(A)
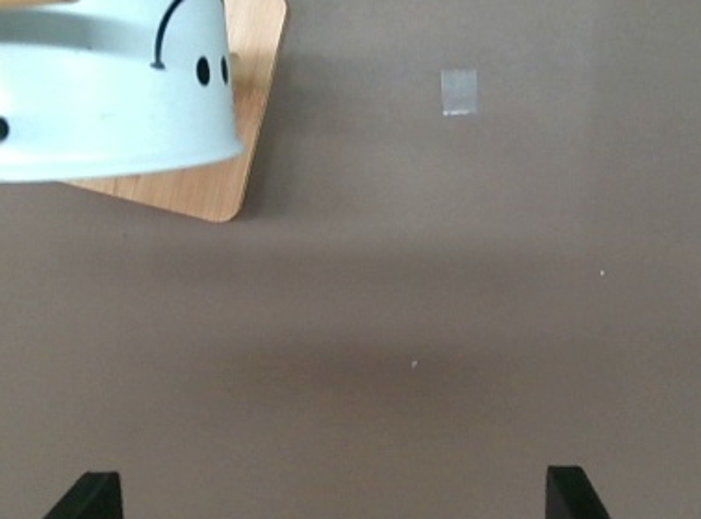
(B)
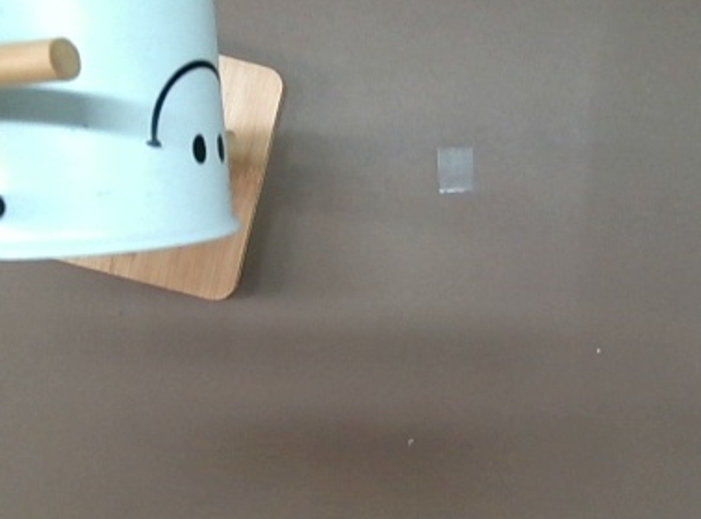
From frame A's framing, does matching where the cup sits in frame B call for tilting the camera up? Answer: yes
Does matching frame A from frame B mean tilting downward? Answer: yes
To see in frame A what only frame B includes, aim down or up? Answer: up
